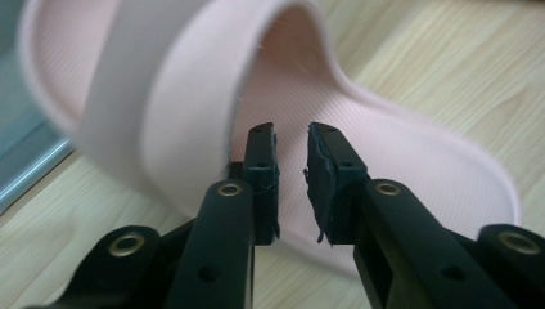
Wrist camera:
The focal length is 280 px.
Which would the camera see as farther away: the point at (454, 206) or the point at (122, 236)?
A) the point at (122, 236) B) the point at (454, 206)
B
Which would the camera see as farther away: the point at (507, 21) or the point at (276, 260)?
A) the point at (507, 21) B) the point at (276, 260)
A
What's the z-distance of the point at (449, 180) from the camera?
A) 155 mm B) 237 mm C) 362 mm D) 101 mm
A
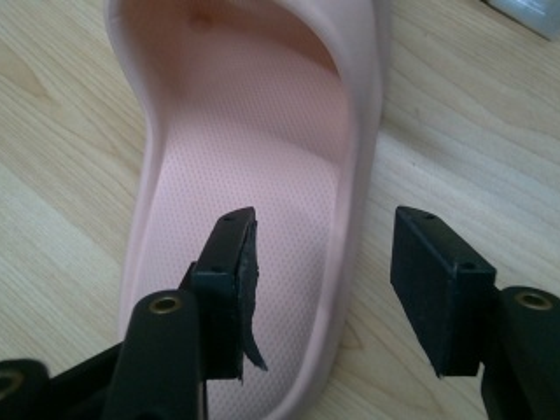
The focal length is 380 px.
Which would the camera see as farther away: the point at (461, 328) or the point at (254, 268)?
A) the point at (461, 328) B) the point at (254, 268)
B
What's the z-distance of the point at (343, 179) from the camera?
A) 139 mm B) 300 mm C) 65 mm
A
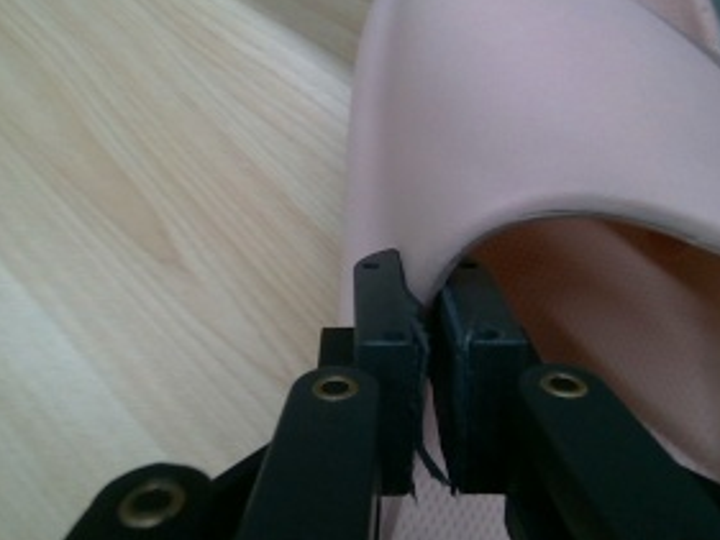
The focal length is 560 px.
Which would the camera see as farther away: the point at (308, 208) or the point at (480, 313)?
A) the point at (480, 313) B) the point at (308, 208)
B
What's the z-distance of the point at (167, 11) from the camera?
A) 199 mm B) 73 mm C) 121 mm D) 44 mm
A
